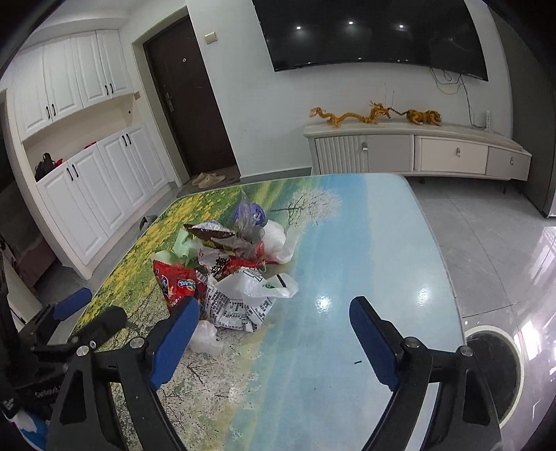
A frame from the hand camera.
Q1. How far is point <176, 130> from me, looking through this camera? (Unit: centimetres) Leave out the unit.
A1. 210.4

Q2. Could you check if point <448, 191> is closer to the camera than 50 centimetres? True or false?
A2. false

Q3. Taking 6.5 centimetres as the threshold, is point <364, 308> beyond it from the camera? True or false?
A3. true

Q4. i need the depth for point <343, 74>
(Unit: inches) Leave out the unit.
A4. 38.5

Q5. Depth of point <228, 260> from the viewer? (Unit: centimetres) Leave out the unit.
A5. 28.1

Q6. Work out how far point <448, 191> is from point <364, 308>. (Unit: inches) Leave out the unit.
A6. 58.3

